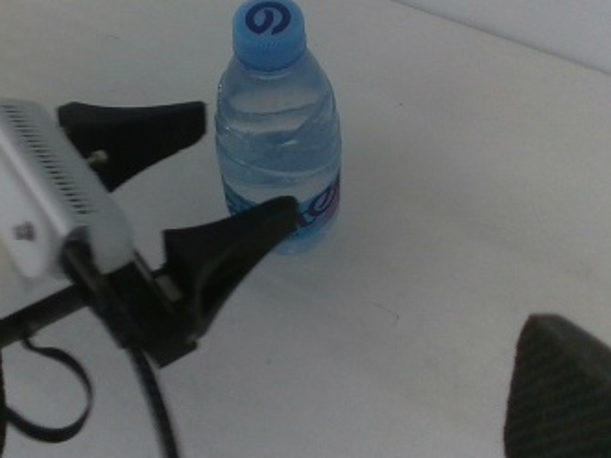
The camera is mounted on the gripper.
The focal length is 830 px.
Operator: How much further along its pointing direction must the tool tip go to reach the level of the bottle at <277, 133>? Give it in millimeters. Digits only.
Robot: 259
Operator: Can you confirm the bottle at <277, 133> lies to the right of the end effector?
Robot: Yes
